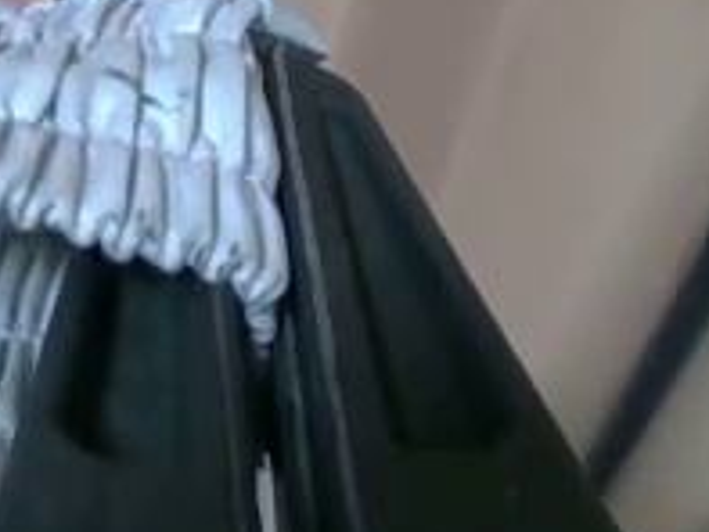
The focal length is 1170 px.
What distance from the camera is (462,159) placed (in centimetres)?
89.7

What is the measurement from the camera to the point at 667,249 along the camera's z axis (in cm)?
93.8

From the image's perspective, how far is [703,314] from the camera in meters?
0.973

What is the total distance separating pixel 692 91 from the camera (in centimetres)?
83.8

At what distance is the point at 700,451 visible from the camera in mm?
1063

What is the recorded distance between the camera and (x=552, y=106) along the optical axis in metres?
0.858
